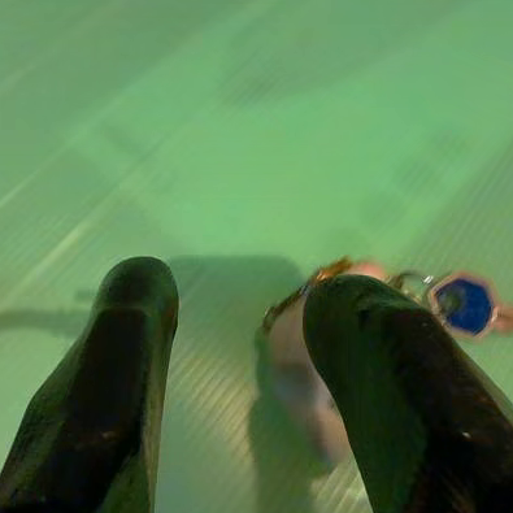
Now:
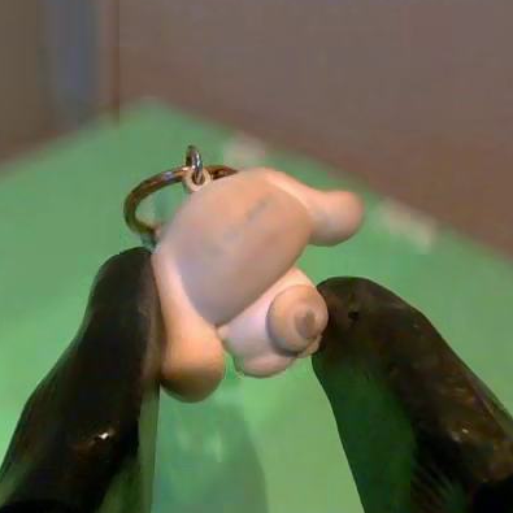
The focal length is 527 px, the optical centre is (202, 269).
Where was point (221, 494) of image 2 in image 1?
[488, 186]
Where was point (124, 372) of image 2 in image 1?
on the gripper
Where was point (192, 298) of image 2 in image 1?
out of view
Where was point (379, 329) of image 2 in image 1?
on the gripper
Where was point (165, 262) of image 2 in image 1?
moved
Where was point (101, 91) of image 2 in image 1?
out of view
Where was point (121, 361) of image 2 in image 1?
on the gripper
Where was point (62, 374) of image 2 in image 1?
on the gripper
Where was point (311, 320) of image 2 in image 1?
moved
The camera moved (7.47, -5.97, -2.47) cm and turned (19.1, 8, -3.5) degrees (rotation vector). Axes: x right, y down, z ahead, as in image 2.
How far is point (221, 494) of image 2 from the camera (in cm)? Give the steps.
In image 1: (488, 186)
Lens distortion: small
Without the rotation = (488, 186) rotated by (-19.1, -8, 3.5) degrees = (399, 378)
Parallax in x = 399 - 221 = 178 px
Pixels from centre = 399 - 202 = 197 px
Depth = (focal length * move right - pixels from centre * move ahead) / parallax = (527 * 7.47 - 197 * (-2.47)) / 178 = (3936.69 - (-486.59)) / 178 = 4423.28 / 178 = 24.8 cm
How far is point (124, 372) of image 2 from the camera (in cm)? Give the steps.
In image 1: it moves with the camera, so can't triangulate
Depth ~ 6.5 cm
